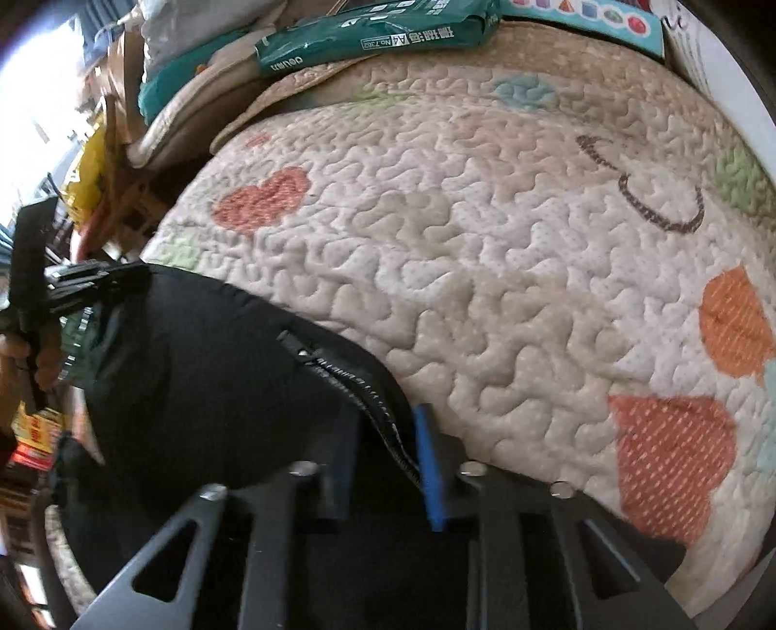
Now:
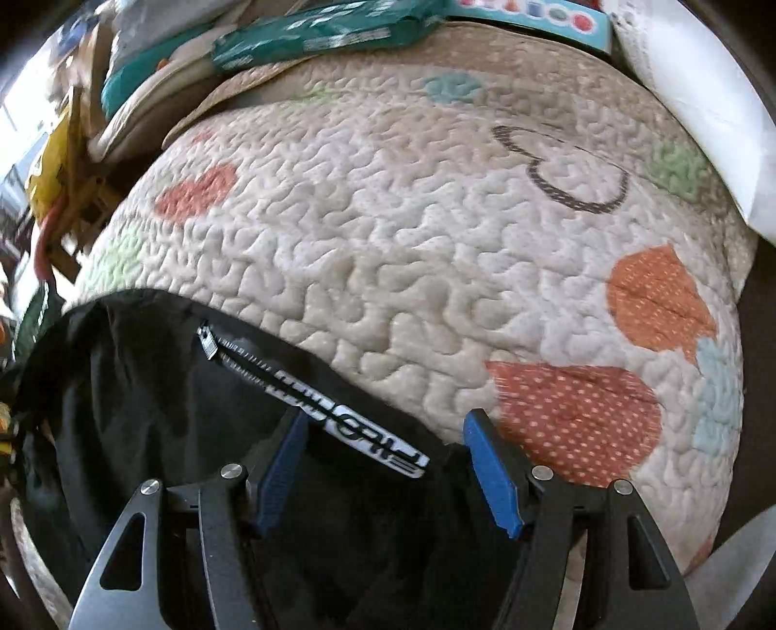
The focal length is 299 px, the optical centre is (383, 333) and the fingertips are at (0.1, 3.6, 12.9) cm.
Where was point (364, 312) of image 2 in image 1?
[487, 345]
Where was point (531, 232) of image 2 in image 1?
[635, 256]
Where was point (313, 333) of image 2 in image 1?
[426, 365]
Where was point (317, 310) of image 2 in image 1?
[432, 340]
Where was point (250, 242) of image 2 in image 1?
[343, 258]
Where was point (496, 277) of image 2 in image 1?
[609, 305]
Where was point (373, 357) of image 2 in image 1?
[495, 392]
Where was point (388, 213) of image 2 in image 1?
[495, 231]
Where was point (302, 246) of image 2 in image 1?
[412, 267]
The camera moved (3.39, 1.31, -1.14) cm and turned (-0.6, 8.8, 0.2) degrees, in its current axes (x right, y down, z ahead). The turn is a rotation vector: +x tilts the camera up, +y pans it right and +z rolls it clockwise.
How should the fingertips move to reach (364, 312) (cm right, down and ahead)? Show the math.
In image 1: (487, 345)
Lens distortion: small
Corrected for the turn = (487, 345) rotated by (0.6, -8.8, -0.2) degrees = (438, 341)
Disparity in x = 438 - 364 = 74 px
Pixels from centre = 438 - 383 = 55 px
Depth = (focal length · move right - pixels from centre · move ahead) / disparity = (299 · 3.39 - 55 · (-1.14)) / 74 = (1013.61 - (-62.7)) / 74 = 1076.31 / 74 = 14.5 cm
Right of the camera = (x - centre x) · depth / focal length = (364 - 383) · 14.5 / 299 = -0.9 cm
Down from the camera = (y - centre y) · depth / focal length = (312 - 333) · 14.5 / 299 = -1.0 cm
From the fingertips = (right, down, depth) - fingertips = (-0.9, -1.0, 14.5) - (0.1, 3.6, 12.9) = (-1.0, -4.6, 1.6) cm
Would closing now pinch that exact spot? no
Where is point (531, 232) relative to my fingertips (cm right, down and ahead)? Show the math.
In image 1: (635, 256)
Lens distortion: too large to triangulate
Depth ≈ 14.5 cm
Right of the camera ≈ 8.3 cm
Down from the camera ≈ -5.7 cm
From the fingertips = (right, down, depth) - fingertips = (8.3, -5.7, 14.5) - (0.1, 3.6, 12.9) = (8.2, -9.3, 1.6) cm
Would closing now pinch that exact spot? no
